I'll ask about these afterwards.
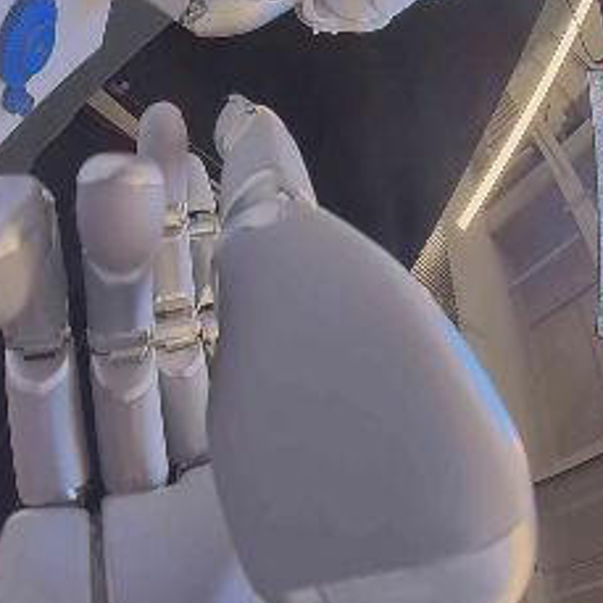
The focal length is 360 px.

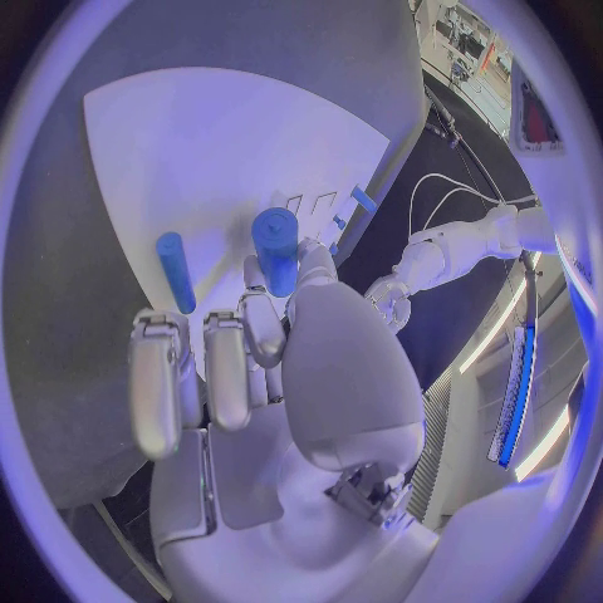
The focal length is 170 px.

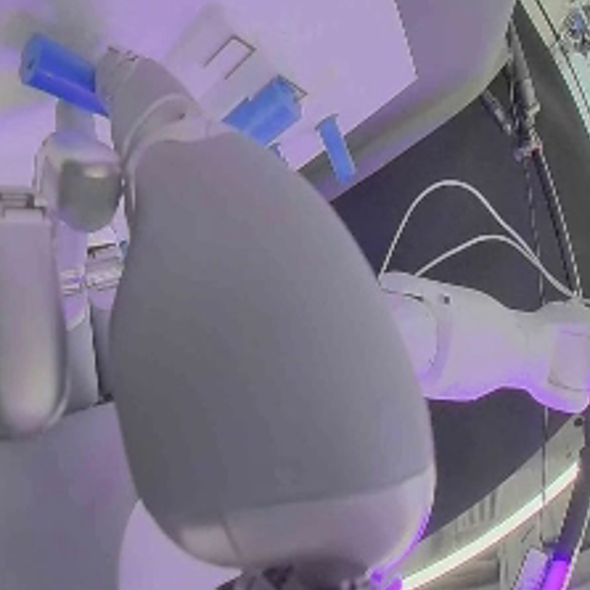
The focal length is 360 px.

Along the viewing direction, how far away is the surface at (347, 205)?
Maybe 84.1 cm.
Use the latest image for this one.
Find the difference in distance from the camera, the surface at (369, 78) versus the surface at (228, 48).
It's 14.0 cm deeper.
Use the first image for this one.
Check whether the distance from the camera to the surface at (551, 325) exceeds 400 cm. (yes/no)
No.
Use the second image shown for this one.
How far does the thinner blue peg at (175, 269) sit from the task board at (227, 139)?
Roughly 6.2 cm in a straight line.
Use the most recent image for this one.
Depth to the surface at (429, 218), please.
The camera is 79.5 cm from the surface at (429, 218).
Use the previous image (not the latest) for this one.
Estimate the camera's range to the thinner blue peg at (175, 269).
Roughly 7.8 cm.
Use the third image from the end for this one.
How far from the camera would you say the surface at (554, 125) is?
About 223.9 cm from the camera.
